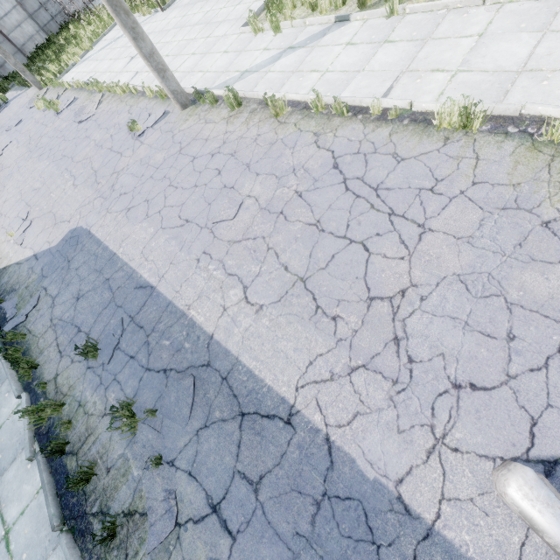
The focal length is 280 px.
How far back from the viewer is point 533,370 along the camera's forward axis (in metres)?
2.96

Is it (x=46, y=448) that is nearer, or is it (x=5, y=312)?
(x=46, y=448)

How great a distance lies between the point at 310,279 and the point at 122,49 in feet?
61.6

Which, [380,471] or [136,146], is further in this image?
[136,146]

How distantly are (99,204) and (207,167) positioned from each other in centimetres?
384

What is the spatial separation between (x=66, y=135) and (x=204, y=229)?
1142cm

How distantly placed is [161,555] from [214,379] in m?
2.15

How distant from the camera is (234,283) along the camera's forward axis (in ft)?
16.5

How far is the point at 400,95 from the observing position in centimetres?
554

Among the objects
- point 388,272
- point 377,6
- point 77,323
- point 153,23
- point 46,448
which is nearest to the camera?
point 388,272

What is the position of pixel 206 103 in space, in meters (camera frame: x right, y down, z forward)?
(-2.27, -5.40, 8.58)

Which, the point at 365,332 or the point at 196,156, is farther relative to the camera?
the point at 196,156

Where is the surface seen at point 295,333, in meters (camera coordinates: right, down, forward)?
(0.23, 0.80, 4.16)

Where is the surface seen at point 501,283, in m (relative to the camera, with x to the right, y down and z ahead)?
(2.72, 0.05, 3.43)

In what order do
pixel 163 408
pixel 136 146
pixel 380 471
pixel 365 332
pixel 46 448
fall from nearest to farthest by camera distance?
pixel 380 471
pixel 365 332
pixel 163 408
pixel 46 448
pixel 136 146

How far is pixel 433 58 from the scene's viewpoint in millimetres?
5652

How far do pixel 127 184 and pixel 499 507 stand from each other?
390 inches

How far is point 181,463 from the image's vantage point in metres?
3.95

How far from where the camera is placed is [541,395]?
9.36 feet

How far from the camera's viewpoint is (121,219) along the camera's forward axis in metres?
7.48

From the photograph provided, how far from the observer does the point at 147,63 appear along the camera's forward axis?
7832 mm

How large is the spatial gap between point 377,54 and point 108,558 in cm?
1032

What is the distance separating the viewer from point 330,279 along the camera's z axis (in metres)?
4.34
